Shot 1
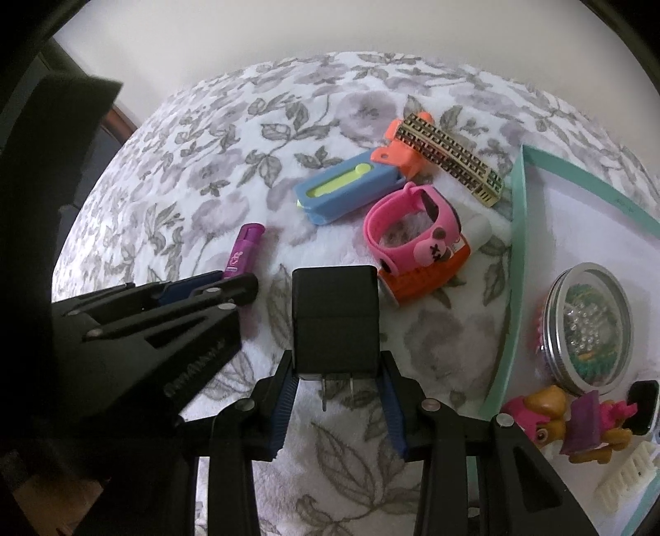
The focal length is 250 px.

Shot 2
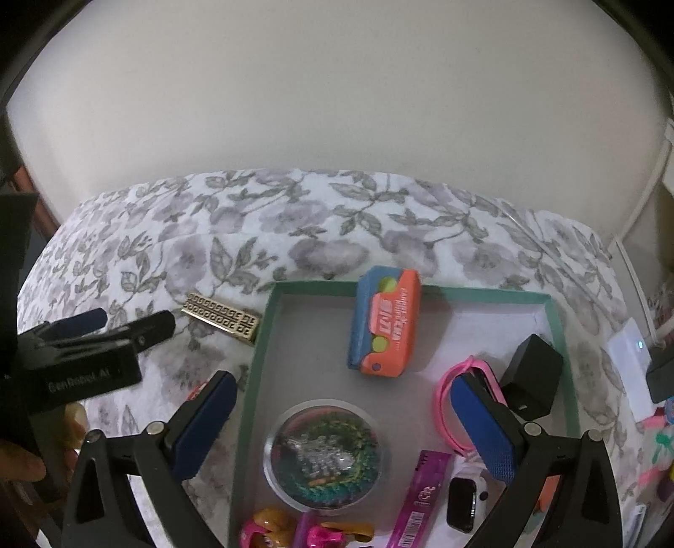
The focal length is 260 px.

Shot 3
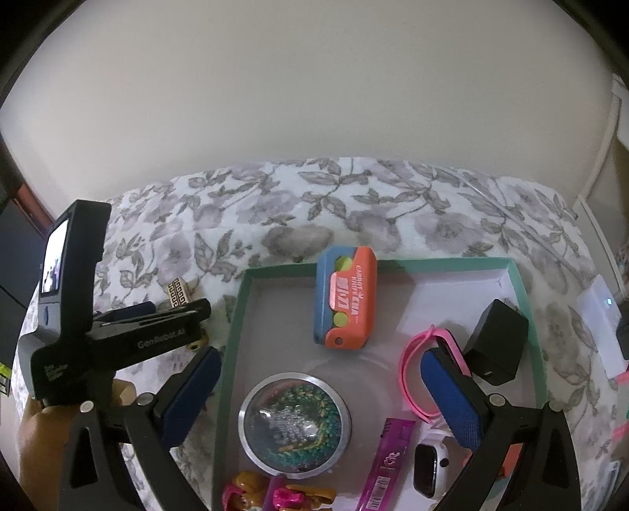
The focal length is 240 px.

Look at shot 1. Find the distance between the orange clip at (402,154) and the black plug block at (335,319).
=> The actual distance between the orange clip at (402,154) and the black plug block at (335,319) is close to 11.5 centimetres.
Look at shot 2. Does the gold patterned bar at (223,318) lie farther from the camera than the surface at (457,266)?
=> no
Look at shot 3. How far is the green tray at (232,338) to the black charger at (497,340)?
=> Measured in 3D, the distance from the green tray at (232,338) to the black charger at (497,340) is 18.7 centimetres.
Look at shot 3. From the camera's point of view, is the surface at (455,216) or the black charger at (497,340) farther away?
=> Of the black charger at (497,340) and the surface at (455,216), the more remote from the camera is the surface at (455,216).
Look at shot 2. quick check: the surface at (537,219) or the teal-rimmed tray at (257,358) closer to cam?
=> Between the surface at (537,219) and the teal-rimmed tray at (257,358), the one that comes first in depth is the teal-rimmed tray at (257,358).
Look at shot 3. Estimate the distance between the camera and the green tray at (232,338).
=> Measured from the camera, the green tray at (232,338) is 16.3 centimetres away.
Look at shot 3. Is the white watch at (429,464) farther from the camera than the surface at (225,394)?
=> no
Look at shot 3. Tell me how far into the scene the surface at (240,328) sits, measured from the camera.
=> The depth of the surface at (240,328) is 17.4 centimetres.
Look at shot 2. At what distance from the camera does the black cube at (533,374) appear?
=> The black cube at (533,374) lies at roughly 13.4 centimetres from the camera.
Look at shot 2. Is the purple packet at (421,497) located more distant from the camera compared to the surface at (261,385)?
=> no
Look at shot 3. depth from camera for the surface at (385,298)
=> The estimated depth of the surface at (385,298) from the camera is 18.8 centimetres.
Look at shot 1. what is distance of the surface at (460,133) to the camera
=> The camera is separated from the surface at (460,133) by 16.3 centimetres.
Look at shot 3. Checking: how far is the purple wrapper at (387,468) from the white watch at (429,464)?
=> The distance separating the purple wrapper at (387,468) and the white watch at (429,464) is roughly 2.7 centimetres.
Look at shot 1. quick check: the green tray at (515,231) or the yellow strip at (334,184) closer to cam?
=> Of the green tray at (515,231) and the yellow strip at (334,184), the camera is closer to the green tray.
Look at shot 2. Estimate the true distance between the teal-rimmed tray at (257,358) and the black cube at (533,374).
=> Straight-line distance, the teal-rimmed tray at (257,358) to the black cube at (533,374): 18.5 centimetres.
